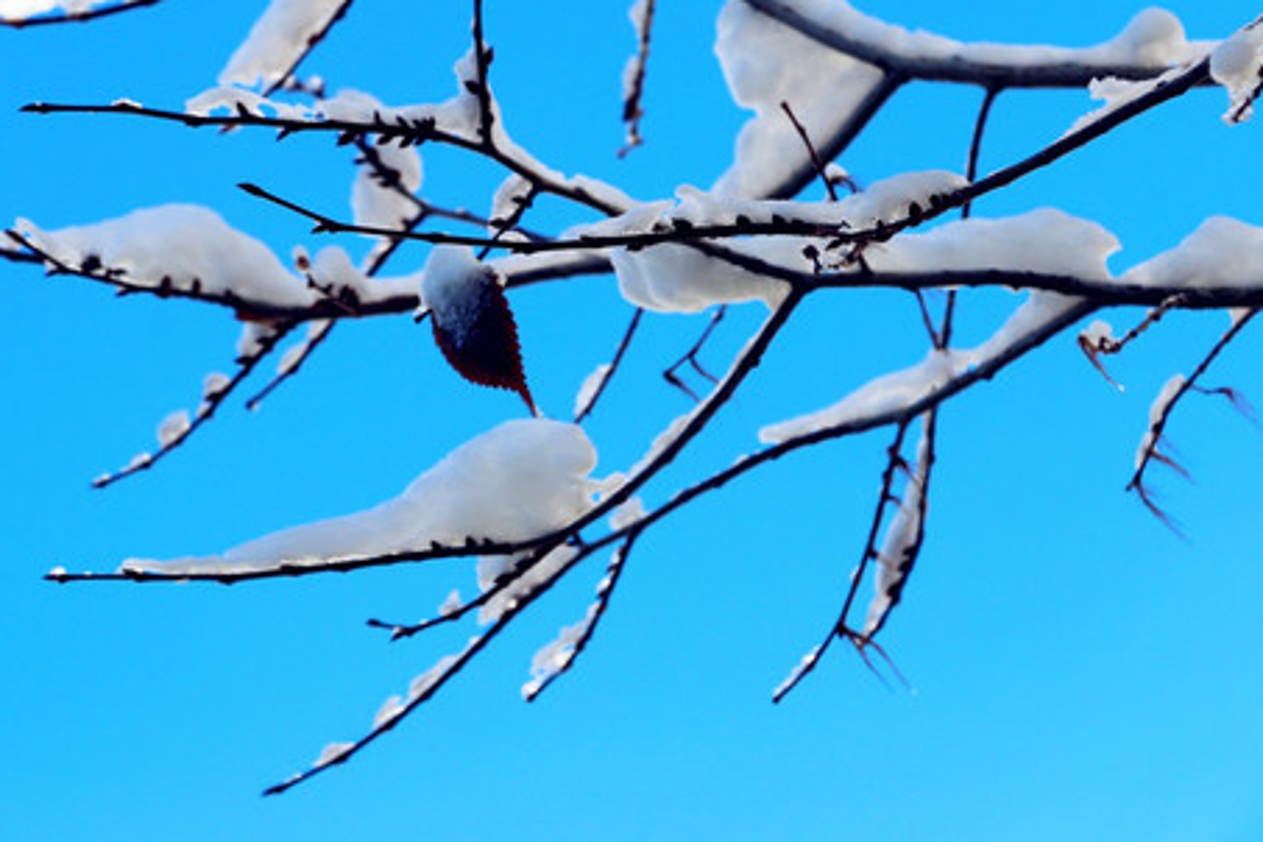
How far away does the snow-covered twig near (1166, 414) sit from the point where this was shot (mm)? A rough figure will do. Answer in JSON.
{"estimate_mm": 636}
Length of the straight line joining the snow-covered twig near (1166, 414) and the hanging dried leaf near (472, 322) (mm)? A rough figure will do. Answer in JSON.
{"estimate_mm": 343}
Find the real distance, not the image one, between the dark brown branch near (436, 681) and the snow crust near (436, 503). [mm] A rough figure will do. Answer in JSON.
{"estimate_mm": 89}
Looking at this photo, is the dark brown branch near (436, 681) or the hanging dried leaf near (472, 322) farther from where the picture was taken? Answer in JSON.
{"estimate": "dark brown branch"}
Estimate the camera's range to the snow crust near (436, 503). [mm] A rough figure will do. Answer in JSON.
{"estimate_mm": 498}
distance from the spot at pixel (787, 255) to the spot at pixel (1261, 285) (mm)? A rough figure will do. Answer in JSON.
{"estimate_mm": 187}
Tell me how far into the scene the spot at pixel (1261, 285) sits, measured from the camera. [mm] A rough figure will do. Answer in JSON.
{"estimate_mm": 546}
